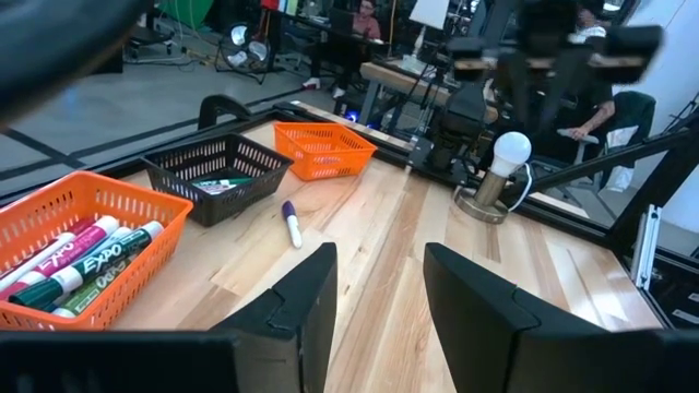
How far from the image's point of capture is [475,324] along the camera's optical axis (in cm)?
7.3

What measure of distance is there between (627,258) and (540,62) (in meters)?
0.495

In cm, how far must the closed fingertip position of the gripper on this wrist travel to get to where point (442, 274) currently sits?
2.3

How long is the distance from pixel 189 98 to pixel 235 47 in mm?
1352

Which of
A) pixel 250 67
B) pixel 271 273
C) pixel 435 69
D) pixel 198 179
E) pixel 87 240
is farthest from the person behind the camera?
pixel 250 67

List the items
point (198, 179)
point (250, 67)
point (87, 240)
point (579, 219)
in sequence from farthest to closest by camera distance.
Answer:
point (250, 67)
point (579, 219)
point (198, 179)
point (87, 240)

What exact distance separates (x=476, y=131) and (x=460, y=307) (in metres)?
0.624

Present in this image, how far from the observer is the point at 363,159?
60.9cm

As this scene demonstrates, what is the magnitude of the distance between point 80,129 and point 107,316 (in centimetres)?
252.1

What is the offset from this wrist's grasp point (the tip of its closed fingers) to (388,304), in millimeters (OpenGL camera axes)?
(28, -91, -265)

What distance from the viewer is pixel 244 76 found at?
423.8 cm

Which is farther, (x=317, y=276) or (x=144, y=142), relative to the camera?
(x=144, y=142)

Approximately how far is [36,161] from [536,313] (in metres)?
2.390

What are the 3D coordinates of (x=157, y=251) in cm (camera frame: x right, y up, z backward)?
(-16.3, -4.4, -29.6)

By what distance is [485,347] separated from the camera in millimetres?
70

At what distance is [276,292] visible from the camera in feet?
0.239

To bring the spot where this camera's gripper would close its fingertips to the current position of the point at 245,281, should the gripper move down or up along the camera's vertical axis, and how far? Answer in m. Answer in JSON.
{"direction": "down", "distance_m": 0.060}

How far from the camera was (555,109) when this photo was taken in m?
0.345

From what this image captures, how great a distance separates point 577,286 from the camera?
51.4 centimetres

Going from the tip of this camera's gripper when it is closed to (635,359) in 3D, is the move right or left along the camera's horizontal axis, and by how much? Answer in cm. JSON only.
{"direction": "right", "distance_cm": 2.0}

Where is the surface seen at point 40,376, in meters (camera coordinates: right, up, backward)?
(-0.032, -0.018, -0.036)

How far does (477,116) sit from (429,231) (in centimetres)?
25.3

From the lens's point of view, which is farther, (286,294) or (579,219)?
(579,219)

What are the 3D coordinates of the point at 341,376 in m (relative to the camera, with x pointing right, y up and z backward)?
(-0.009, -0.144, -0.287)

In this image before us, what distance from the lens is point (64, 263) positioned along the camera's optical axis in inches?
10.89

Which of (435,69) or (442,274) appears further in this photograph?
(435,69)

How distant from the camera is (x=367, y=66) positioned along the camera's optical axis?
6.309 ft
